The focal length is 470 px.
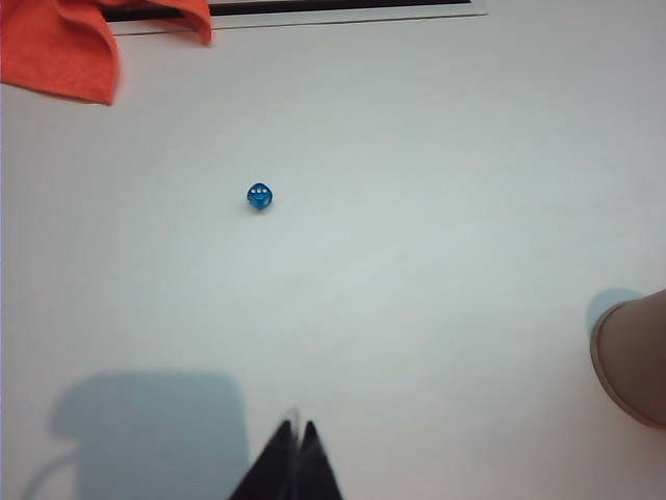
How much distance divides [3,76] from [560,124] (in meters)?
0.39

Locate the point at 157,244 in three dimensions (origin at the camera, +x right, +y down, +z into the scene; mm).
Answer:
(-106, -4, 272)

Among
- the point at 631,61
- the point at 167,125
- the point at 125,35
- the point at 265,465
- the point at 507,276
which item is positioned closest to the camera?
the point at 265,465

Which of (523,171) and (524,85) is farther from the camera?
(524,85)

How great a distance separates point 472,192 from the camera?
0.31m

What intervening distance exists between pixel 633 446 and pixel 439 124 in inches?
8.93

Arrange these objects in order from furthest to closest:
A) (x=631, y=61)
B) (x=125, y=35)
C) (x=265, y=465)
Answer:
(x=631, y=61)
(x=125, y=35)
(x=265, y=465)

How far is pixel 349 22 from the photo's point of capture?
37.4 centimetres

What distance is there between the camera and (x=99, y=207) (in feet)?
0.92

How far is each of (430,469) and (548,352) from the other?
0.310 ft

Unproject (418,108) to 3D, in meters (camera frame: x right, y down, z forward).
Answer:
(0.055, -0.102, 0.340)

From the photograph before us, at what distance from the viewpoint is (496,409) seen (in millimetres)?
249

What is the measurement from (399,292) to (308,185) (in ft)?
0.29

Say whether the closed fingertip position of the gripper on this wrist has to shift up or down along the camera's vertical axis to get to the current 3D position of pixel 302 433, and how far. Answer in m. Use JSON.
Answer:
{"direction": "down", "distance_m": 0.053}

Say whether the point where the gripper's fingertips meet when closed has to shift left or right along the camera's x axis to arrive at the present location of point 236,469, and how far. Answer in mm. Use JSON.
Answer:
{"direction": "left", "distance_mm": 40}

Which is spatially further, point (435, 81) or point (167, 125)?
point (435, 81)

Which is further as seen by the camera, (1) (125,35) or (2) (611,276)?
(1) (125,35)

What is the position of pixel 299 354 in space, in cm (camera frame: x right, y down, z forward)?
(-2.3, 5.5, 25.1)

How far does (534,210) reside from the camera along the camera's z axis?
1.016ft

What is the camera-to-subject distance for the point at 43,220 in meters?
0.27

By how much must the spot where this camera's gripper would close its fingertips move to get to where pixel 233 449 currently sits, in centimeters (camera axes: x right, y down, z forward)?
(-4.3, 5.7, 13.3)

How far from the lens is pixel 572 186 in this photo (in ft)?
1.05

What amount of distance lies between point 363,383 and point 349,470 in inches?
1.64

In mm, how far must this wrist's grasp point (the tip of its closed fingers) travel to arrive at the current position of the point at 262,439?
150

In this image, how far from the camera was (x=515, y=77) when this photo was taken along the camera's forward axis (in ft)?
1.20

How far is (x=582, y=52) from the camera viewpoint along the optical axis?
0.39 m

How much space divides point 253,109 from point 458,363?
8.34 inches
